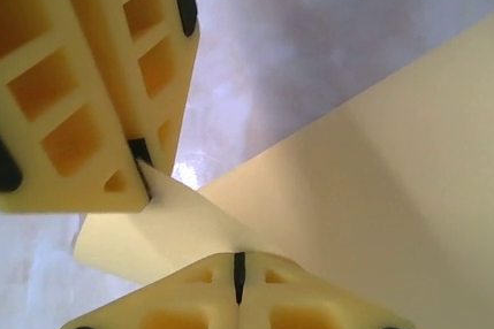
Would a 10 cm advance of the TCP along its approach vector fall short of the sheet at pixel (446, 161)? (Y/N) -> N
